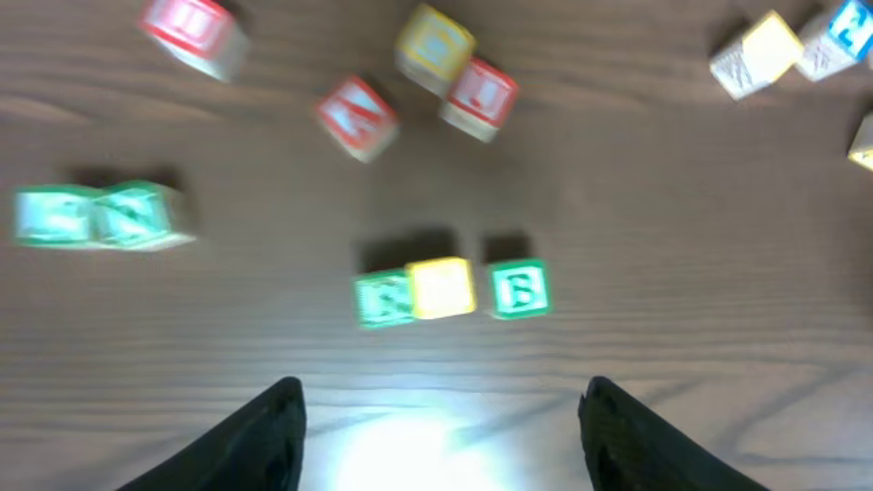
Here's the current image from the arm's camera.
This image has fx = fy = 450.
In the camera image, which side of the green block at (520,277), left or right, is the one nearer the gripper?
left
If someone viewed this photo upside down, would the green block at (520,277) look higher than the red-faced cube at (480,101) to them?
yes
Tearing strips off a print of this image starting at its top, which of the green block at (520,277) or the red-faced cube at (480,101) is torn away first?
the red-faced cube
